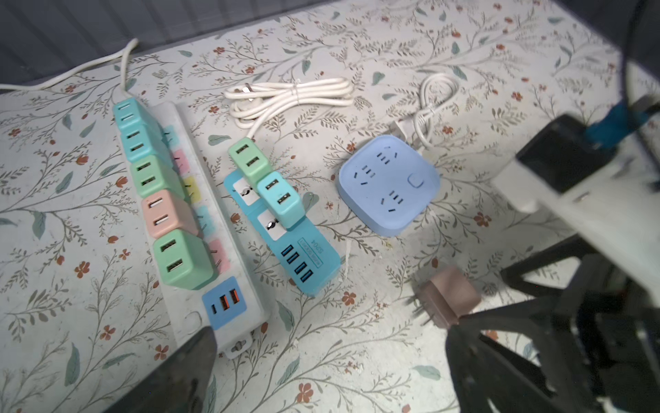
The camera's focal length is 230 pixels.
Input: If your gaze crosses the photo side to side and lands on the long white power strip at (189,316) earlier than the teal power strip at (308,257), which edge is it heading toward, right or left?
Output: Right
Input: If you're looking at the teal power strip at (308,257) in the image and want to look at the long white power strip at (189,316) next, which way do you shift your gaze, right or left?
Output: Left
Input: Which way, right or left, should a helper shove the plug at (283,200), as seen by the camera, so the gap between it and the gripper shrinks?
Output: Right
